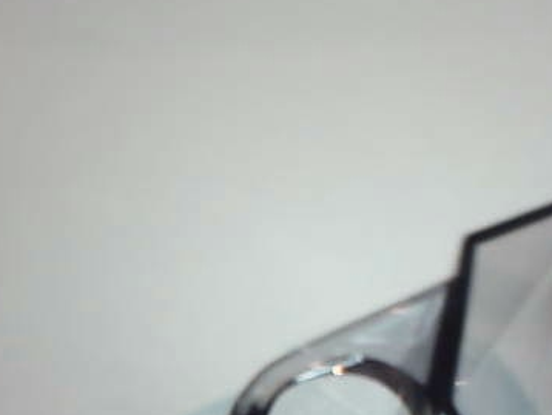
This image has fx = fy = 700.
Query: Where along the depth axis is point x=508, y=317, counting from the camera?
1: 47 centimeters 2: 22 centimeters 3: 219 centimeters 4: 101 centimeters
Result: 2: 22 centimeters
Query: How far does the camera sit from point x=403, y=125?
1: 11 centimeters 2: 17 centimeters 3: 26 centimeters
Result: 3: 26 centimeters
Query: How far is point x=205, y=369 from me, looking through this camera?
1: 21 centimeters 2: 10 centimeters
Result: 1: 21 centimeters
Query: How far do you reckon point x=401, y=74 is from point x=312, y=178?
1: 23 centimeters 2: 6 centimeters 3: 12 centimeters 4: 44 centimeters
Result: 2: 6 centimeters
